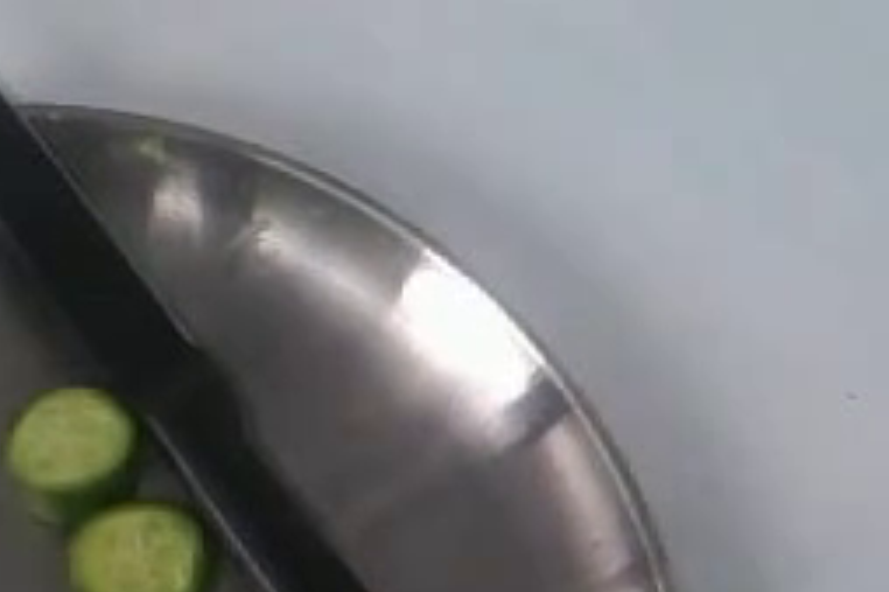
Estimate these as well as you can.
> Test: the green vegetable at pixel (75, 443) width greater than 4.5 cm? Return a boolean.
False
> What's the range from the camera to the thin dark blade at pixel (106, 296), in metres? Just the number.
0.369
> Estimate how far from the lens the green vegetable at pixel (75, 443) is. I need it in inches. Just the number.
14.1
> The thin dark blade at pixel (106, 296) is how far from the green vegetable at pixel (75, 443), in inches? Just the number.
1.3
